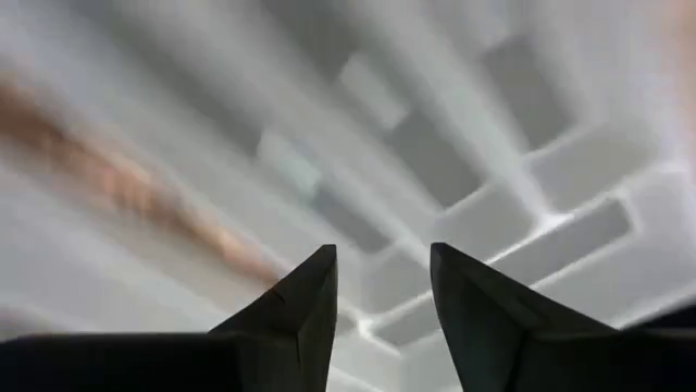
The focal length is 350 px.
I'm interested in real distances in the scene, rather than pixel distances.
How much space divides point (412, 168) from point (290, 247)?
3.57 inches

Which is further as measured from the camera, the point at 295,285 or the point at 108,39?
the point at 108,39

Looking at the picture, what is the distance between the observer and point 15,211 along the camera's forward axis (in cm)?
18.3

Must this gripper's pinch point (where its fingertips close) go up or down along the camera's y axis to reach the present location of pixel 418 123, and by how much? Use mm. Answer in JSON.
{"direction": "up", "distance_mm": 57}

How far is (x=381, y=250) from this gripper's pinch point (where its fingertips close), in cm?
12.6

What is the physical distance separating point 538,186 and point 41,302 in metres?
0.283

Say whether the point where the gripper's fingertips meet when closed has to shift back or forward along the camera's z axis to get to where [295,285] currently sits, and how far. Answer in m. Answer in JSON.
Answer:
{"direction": "back", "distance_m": 0.032}

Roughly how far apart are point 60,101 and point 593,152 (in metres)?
0.256

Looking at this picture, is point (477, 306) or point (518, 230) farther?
point (518, 230)

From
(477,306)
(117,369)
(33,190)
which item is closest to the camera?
(117,369)

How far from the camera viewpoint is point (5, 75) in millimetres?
143

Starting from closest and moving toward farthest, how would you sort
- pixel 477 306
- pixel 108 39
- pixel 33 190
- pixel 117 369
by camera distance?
pixel 117 369
pixel 477 306
pixel 108 39
pixel 33 190

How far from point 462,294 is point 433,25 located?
0.395 feet

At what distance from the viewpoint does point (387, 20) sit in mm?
147

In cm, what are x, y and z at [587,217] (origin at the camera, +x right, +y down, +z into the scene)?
(16.2, 1.3, 23.6)

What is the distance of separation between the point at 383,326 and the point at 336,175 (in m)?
0.161

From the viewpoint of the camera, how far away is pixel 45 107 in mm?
153

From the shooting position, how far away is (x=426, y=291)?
0.203 m

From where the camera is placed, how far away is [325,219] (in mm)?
213

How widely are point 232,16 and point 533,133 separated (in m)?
0.159

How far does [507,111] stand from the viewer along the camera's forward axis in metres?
0.180

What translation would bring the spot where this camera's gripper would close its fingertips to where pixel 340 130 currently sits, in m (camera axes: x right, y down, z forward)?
(-0.015, -0.053, 0.070)

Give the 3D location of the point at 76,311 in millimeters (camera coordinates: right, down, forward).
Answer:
(-162, 67, 206)

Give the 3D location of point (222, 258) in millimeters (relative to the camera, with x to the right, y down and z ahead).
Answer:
(-81, 38, 222)

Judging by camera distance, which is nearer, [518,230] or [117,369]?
[117,369]

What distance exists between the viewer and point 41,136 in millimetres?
161

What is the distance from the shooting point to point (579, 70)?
0.542ft
